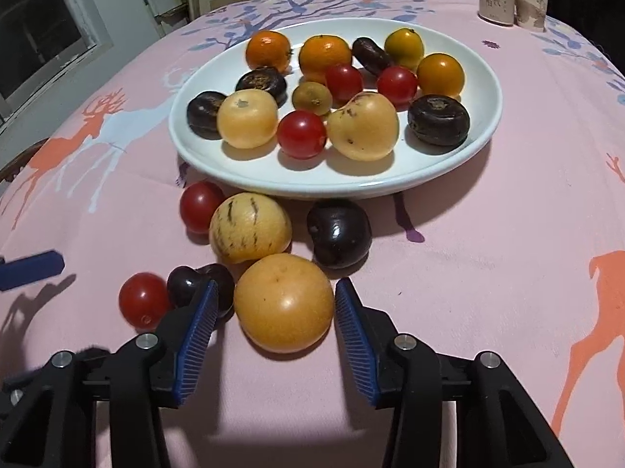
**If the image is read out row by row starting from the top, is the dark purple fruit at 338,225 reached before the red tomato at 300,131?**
no

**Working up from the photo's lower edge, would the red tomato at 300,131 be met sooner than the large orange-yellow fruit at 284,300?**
no

